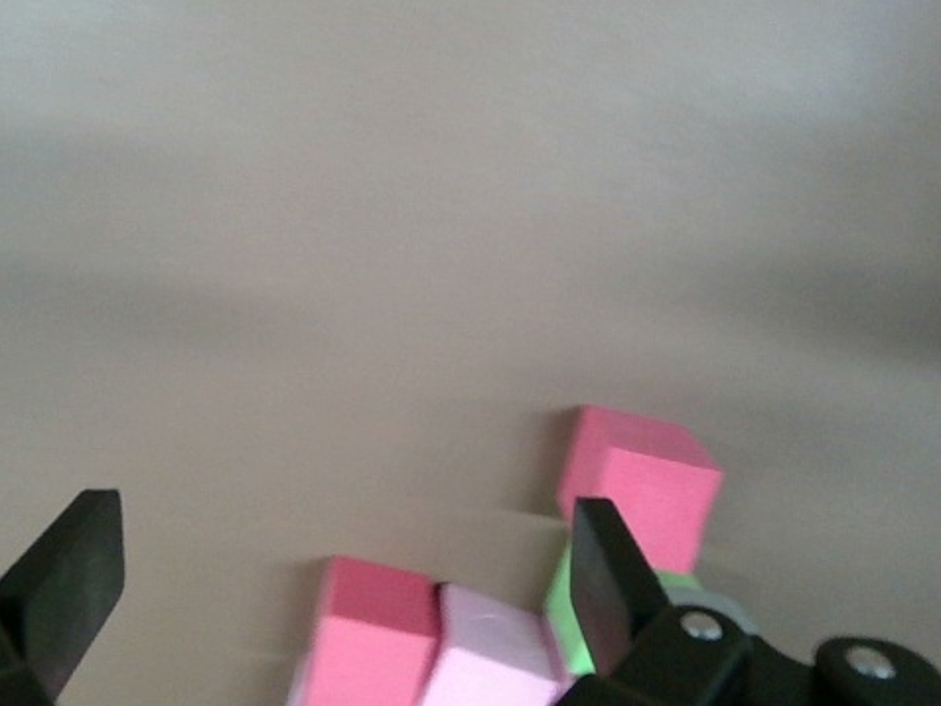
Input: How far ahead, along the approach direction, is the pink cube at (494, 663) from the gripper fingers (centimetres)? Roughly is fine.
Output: Approximately 23 centimetres.
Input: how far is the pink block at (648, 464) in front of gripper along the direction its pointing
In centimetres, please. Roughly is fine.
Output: Approximately 22 centimetres.
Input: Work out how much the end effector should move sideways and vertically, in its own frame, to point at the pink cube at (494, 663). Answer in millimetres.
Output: 62 millimetres to the right and 181 millimetres down.
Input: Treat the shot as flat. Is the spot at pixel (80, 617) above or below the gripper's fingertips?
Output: Below.
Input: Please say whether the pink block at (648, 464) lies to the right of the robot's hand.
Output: Yes.
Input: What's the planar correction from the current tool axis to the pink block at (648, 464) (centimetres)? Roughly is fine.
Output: 14 centimetres to the right and 7 centimetres down.
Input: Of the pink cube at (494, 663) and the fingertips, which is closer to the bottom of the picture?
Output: The pink cube at (494, 663).
